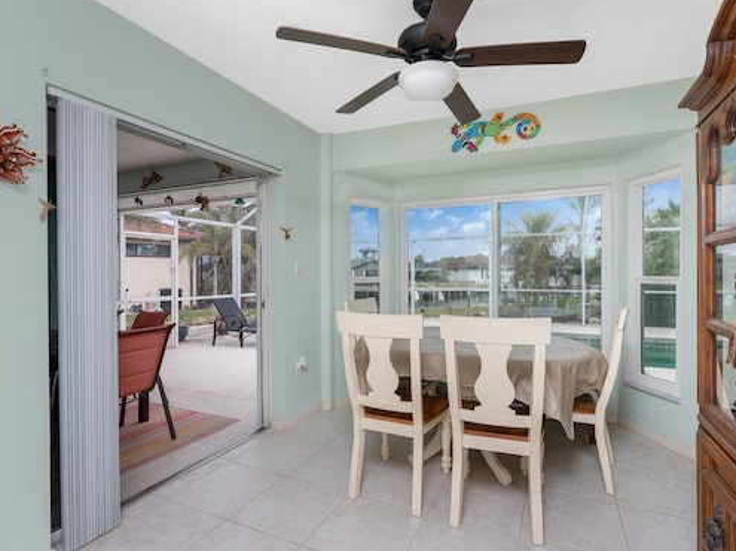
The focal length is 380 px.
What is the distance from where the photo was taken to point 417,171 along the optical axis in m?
3.60

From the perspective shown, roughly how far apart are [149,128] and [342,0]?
1.21 meters

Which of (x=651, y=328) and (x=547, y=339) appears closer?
(x=547, y=339)

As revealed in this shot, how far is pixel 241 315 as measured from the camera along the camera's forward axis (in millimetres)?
6687

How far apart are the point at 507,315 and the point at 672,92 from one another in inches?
86.0

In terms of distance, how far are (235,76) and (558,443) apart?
11.1 feet

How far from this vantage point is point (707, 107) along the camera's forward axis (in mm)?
1252

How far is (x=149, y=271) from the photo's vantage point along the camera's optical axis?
23.6 feet

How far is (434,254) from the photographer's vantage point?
13.4 feet

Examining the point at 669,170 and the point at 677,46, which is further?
the point at 669,170

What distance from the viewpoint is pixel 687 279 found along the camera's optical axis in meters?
2.48

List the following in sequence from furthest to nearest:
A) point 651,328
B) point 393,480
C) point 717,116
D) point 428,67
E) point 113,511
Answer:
1. point 651,328
2. point 393,480
3. point 113,511
4. point 428,67
5. point 717,116

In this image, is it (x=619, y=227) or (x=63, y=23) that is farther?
(x=619, y=227)

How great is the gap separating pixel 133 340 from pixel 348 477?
1622mm

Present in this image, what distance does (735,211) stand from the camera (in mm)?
1141

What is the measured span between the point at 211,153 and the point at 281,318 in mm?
1309

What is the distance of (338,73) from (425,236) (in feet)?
6.70

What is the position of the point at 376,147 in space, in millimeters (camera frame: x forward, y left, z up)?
(3392, -93, 1143)

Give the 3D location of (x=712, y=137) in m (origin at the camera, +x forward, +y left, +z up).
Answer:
(1.23, -1.19, 0.48)

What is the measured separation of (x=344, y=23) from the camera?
6.44 ft

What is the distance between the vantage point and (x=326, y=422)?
3229mm

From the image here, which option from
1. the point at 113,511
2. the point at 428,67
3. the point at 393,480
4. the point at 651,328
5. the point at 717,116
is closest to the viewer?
the point at 717,116

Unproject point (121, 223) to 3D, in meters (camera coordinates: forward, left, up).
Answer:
(6.42, 3.95, 0.84)
